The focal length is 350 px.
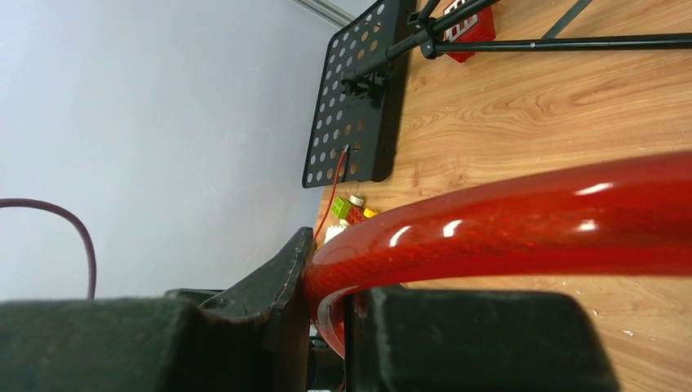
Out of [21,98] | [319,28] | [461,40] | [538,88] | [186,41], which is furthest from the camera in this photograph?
[319,28]

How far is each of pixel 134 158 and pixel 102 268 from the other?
224 millimetres

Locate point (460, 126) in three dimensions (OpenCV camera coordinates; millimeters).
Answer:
(171, -97, 507)

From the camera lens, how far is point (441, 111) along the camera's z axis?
1.813 ft

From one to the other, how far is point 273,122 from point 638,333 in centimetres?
74.9

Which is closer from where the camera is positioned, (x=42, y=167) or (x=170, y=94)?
(x=42, y=167)

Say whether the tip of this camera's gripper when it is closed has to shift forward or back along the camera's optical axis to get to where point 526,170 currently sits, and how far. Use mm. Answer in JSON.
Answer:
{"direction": "forward", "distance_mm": 250}

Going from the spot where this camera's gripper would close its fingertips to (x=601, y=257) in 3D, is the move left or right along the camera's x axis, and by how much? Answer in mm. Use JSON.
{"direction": "right", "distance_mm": 43}

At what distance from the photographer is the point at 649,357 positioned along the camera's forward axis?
26.9 cm

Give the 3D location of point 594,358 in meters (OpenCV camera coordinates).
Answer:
(0.023, 0.015, 0.032)

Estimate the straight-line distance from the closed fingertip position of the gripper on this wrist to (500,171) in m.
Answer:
0.347

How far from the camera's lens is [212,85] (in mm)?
774

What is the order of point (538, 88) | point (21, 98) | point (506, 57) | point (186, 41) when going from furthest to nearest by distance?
point (186, 41) → point (21, 98) → point (506, 57) → point (538, 88)

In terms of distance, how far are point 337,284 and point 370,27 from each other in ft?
2.464

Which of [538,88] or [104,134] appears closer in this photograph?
[538,88]

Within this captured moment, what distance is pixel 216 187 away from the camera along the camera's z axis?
0.780m

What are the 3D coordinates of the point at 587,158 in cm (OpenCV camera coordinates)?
(24.5, -3.5, 34.6)

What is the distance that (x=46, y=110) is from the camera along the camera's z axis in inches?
24.94

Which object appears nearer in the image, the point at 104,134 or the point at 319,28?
the point at 104,134

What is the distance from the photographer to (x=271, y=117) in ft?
2.753

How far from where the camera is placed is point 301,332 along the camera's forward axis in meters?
0.103

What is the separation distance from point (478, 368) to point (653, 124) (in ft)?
1.277

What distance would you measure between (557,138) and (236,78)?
668mm

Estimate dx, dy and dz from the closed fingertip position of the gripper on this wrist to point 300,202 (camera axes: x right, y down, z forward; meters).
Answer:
(-0.098, 0.004, 0.726)

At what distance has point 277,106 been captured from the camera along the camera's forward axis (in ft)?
2.777

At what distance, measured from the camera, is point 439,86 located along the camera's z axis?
571 millimetres

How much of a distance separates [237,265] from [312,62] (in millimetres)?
531
